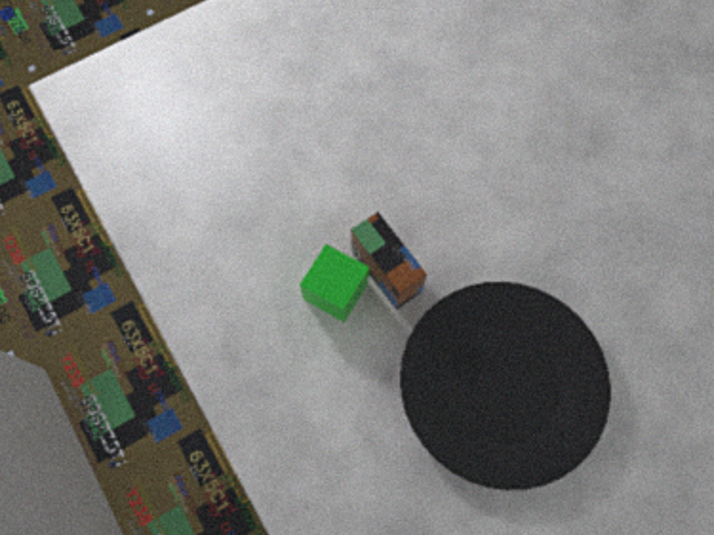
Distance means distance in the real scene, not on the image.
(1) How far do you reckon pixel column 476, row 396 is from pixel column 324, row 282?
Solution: 0.178 meters
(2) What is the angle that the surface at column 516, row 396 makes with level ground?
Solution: 0°
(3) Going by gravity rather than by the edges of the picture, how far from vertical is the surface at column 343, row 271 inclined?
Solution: 90°
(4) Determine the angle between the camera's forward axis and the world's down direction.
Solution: 20°
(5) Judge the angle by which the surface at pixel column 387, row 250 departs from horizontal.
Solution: 0°
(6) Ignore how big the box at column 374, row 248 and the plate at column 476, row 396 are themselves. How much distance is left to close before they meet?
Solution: 0.019 meters
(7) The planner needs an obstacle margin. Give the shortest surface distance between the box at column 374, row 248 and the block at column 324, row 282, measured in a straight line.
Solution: 0.006 meters
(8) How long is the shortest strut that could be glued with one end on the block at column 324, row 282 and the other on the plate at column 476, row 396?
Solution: 0.062 meters
